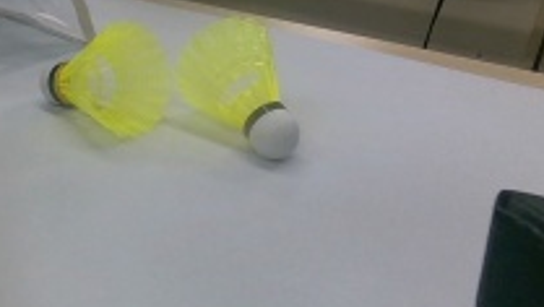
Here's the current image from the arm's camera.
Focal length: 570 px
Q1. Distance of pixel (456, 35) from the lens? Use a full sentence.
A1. The distance between the lens and pixel (456, 35) is 156 centimetres.

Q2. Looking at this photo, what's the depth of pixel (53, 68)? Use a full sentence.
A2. Measured from the camera, pixel (53, 68) is 33 centimetres away.

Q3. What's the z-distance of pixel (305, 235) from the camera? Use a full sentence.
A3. The estimated depth of pixel (305, 235) from the camera is 25 centimetres.

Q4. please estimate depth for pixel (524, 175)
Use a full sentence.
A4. Pixel (524, 175) is at a depth of 31 centimetres.

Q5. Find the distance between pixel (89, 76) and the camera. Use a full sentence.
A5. From the lens, pixel (89, 76) is about 32 centimetres away.

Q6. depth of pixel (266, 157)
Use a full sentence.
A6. Looking through the camera, pixel (266, 157) is about 30 centimetres away.

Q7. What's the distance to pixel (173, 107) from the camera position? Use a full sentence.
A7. The camera sees pixel (173, 107) at a depth of 35 centimetres.

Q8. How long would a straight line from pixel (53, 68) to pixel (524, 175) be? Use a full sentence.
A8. Between pixel (53, 68) and pixel (524, 175), the distance is 27 centimetres.

